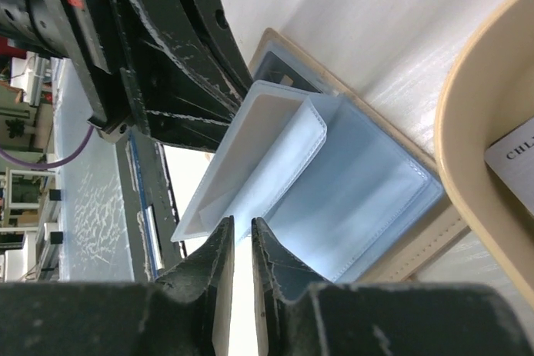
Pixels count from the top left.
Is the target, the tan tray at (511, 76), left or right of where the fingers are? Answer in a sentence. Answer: The lateral correction needed for the tan tray at (511, 76) is to the right.
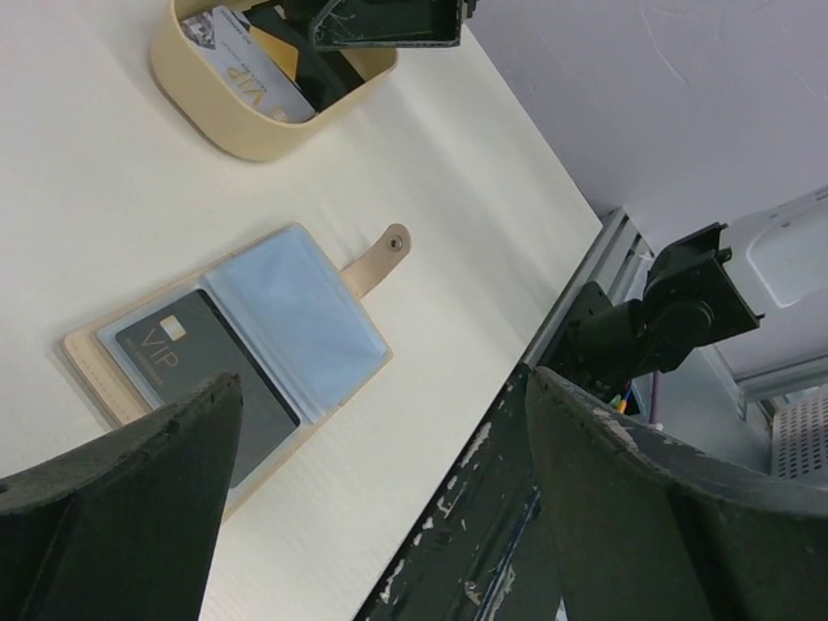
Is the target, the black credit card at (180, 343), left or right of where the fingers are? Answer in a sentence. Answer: The lateral correction needed for the black credit card at (180, 343) is to the left.
